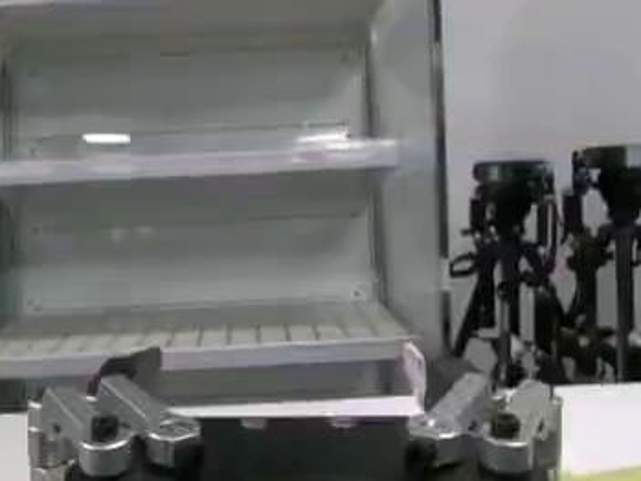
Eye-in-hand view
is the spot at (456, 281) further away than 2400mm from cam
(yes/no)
no
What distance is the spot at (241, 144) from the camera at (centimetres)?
149.5cm
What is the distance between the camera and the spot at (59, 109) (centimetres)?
142.2cm
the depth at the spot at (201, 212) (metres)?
1.460m
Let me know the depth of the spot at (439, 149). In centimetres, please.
105.6cm
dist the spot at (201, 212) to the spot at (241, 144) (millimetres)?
199mm
